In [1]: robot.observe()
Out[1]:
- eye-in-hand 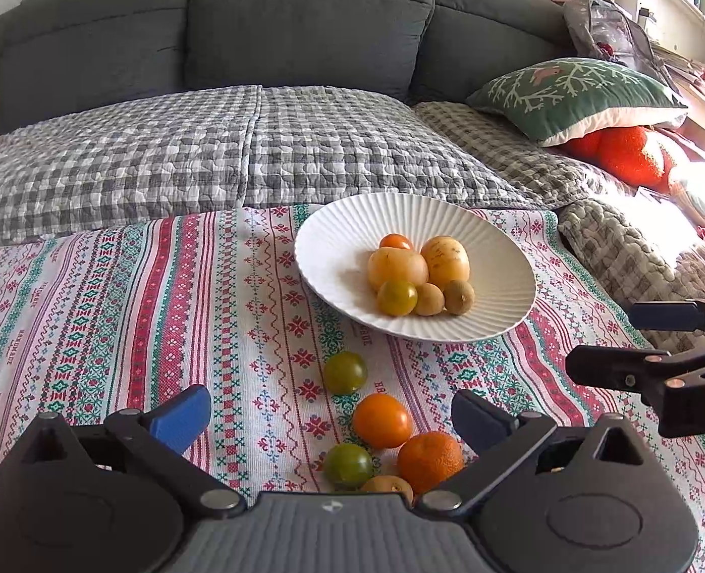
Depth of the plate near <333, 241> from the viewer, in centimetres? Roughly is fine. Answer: 34 cm
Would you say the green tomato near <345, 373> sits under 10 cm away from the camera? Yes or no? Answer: no
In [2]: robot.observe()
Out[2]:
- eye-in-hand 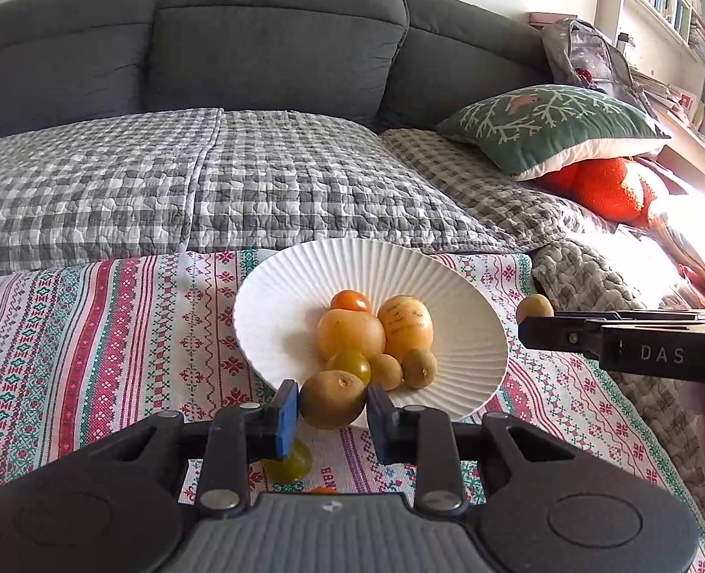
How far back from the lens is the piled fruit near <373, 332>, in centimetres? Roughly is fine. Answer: 26 cm
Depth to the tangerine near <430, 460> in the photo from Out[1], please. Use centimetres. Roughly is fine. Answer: 18 cm
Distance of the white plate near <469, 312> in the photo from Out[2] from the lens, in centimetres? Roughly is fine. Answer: 31 cm
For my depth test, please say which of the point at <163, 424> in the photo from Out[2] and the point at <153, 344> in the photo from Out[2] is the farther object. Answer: the point at <153, 344> in the photo from Out[2]
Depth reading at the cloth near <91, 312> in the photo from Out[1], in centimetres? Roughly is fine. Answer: 27 cm
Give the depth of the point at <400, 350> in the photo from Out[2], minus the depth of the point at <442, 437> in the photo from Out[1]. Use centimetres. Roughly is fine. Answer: 7 cm
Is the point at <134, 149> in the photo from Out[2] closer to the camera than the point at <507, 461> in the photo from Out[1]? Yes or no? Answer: no
